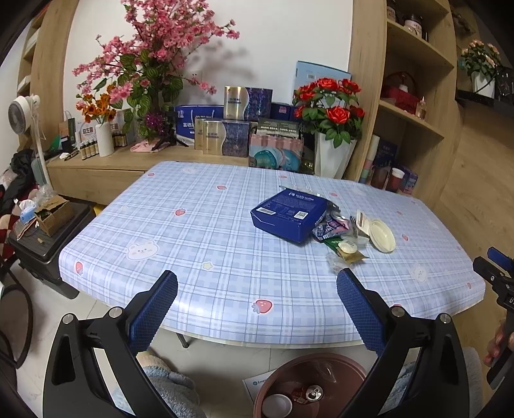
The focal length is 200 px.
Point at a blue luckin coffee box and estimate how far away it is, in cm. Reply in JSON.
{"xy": [289, 215], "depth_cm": 39.1}
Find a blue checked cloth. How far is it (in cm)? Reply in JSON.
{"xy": [249, 285], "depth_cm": 30.4}
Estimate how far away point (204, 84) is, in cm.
77.8
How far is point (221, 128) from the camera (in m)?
0.817
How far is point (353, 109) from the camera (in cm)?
61.9
